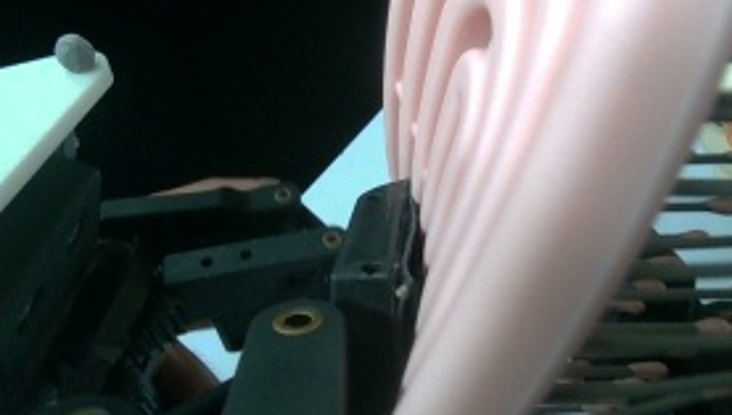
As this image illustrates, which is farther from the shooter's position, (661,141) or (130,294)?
(130,294)

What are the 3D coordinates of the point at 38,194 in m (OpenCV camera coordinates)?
(-0.073, -0.003, 0.137)

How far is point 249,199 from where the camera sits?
168 millimetres

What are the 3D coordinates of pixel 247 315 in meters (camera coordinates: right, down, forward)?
(-0.032, 0.029, 0.160)

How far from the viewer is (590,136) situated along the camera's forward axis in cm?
3.8

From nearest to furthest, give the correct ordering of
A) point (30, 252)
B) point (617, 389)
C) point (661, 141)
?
point (661, 141), point (617, 389), point (30, 252)

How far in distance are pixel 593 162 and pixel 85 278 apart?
144 mm

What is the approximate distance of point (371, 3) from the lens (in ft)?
3.757

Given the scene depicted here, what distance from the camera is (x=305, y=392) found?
0.203 feet

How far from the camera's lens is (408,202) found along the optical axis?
10.2 cm

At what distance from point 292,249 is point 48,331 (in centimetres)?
5.8

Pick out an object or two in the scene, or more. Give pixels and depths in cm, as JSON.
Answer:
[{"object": "dark bristles", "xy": [717, 321], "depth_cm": 6.4}]

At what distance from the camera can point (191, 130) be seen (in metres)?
1.093

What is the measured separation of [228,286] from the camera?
0.155 metres

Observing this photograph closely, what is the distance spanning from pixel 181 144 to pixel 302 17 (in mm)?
327

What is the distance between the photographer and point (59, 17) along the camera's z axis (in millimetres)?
960

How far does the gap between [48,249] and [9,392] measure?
0.030 m

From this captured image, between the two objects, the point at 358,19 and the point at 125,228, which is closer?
the point at 125,228
